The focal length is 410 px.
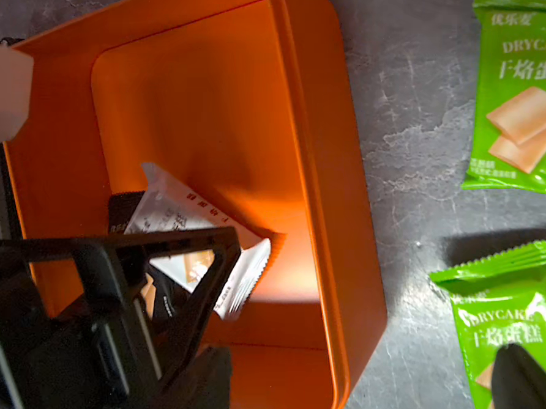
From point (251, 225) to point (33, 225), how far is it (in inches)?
4.79

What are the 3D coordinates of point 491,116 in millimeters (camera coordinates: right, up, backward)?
(91, 34, -156)

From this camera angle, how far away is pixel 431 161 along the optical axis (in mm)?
188

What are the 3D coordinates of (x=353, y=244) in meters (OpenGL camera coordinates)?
(0.038, -0.017, -0.192)

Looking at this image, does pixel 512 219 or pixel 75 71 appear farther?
pixel 75 71

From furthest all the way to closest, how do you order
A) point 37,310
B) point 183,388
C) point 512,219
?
point 512,219, point 37,310, point 183,388

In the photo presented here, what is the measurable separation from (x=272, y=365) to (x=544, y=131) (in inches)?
7.19

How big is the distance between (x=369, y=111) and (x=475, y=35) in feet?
0.20

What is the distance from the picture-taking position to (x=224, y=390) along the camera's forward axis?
107 mm

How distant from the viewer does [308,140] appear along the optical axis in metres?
0.16

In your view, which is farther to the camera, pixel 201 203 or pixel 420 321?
pixel 201 203

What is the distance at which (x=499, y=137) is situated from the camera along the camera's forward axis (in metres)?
0.16

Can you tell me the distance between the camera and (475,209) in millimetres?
183

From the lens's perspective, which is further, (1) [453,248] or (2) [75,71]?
(2) [75,71]

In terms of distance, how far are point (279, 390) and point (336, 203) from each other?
0.10 metres

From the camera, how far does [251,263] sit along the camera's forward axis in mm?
249

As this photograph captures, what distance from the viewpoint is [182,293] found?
28.3 cm

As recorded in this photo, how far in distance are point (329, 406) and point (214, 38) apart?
0.18 metres

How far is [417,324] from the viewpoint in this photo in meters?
0.21

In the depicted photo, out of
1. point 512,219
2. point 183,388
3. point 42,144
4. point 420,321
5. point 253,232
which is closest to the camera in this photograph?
point 183,388

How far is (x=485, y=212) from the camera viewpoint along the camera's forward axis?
0.592 ft

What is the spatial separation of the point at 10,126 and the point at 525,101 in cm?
19.6

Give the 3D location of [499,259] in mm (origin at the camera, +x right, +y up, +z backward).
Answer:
(101, -23, -172)
